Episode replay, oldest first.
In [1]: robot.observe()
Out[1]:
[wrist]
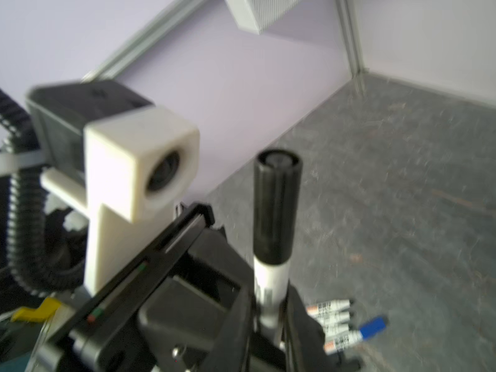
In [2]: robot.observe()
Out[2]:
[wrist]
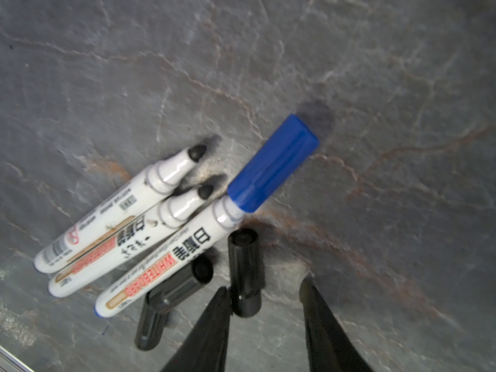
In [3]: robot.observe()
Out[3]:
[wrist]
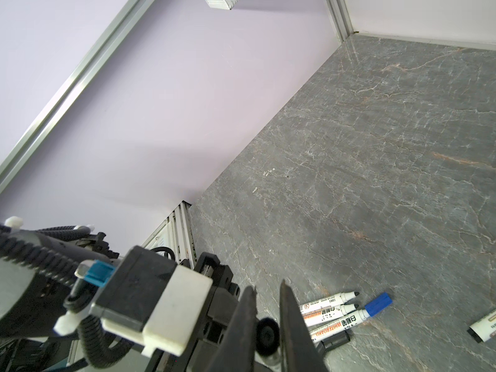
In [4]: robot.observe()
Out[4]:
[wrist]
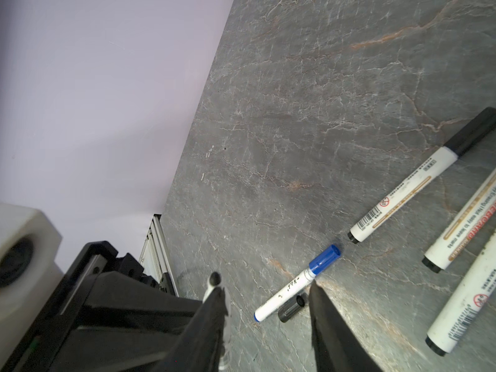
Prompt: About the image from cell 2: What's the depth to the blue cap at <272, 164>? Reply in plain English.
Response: The blue cap at <272, 164> appears at a camera distance of 0.068 meters.

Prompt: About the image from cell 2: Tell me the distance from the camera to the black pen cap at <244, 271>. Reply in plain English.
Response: Measured from the camera, the black pen cap at <244, 271> is 0.086 meters away.

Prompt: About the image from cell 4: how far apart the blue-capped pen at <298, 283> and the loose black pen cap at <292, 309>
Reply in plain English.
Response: The blue-capped pen at <298, 283> and the loose black pen cap at <292, 309> sit about 0.029 meters from each other.

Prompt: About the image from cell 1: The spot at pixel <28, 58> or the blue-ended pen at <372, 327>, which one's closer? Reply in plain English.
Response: Between the blue-ended pen at <372, 327> and the spot at pixel <28, 58>, the lens is nearest to the blue-ended pen at <372, 327>.

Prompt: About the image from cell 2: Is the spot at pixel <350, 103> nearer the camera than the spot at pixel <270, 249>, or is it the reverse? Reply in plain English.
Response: Depth-wise, of the spot at pixel <350, 103> and the spot at pixel <270, 249>, the nearer is the spot at pixel <350, 103>.

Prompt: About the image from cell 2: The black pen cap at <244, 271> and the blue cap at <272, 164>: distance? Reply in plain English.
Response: The black pen cap at <244, 271> and the blue cap at <272, 164> are 0.044 meters apart.

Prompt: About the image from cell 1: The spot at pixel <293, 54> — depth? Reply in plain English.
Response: The distance between the camera and the spot at pixel <293, 54> comes out to 0.572 meters.

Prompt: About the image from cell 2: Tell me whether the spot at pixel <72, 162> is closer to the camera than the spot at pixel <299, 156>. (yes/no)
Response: No

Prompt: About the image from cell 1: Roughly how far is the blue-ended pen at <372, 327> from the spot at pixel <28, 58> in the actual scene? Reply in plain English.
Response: The estimated distance from the spot at pixel <28, 58> to the blue-ended pen at <372, 327> is 0.749 meters.

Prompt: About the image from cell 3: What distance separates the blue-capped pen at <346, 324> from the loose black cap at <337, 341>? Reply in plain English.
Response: The loose black cap at <337, 341> lies at a distance from the blue-capped pen at <346, 324> of about 0.025 meters.

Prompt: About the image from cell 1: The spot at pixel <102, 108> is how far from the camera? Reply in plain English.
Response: In camera coordinates, the spot at pixel <102, 108> has a depth of 0.073 meters.

